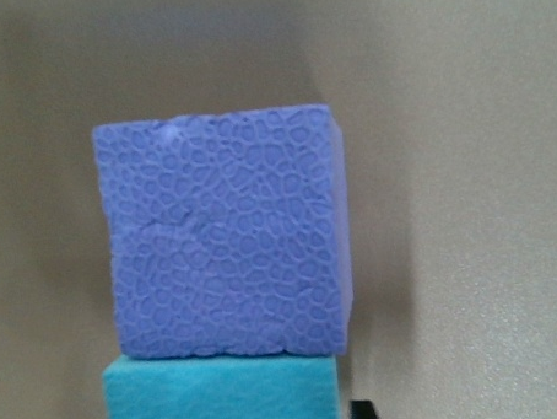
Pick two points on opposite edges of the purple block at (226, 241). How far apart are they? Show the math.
Physical span ≈ 5.5 cm
Edge pixels: (215, 115), (236, 354)
Span in pixels = √((236 − 215)² + (354 − 115)²) = 240 px
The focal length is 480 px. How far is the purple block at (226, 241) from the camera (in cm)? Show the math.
Distance from the camera = focal length × physical span / span in pixels = 480 × 5.5 / 240 = 11.0 cm
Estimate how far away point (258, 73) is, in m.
0.165
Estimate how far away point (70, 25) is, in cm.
17.6
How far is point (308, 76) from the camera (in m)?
0.162
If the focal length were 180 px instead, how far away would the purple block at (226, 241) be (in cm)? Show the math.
Distance from the camera = focal length × physical span / span in pixels = 180 × 5.5 / 240 = 4.1 cm
